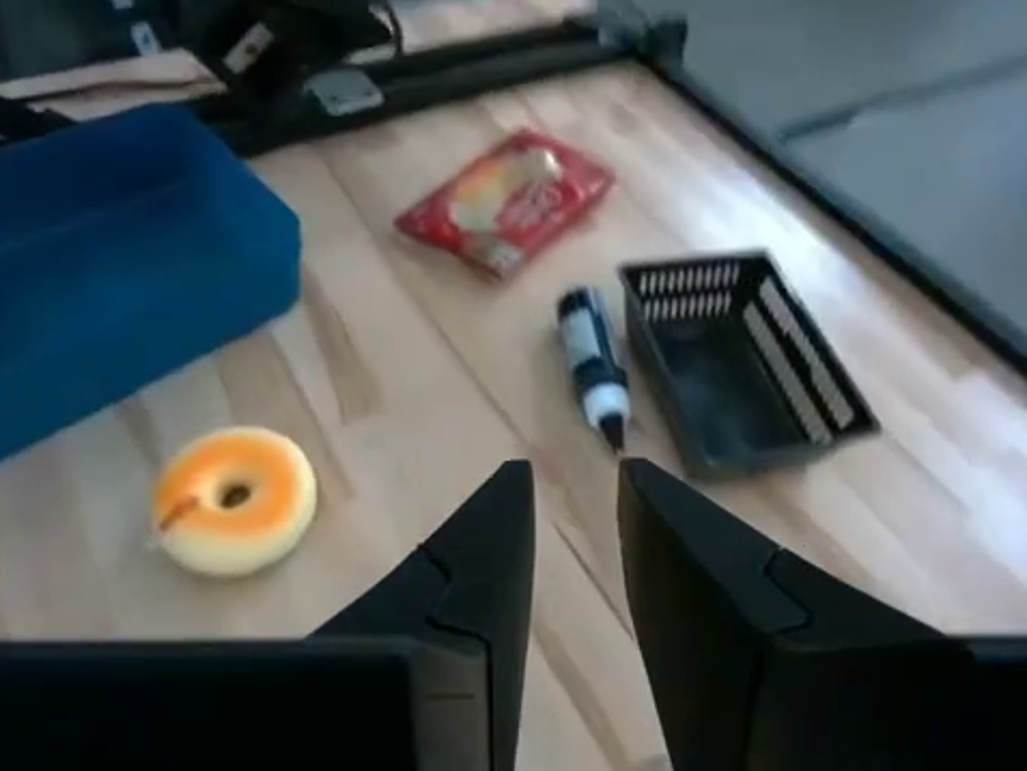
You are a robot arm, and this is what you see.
Operator: Between the orange donut and the red snack packet, which is further from where the shot was taken? Answer in a sentence.
Robot: The red snack packet is further away.
Operator: How wide does the orange donut measure? Tell me briefly.
Robot: About 8.0 centimeters, judging by the image.
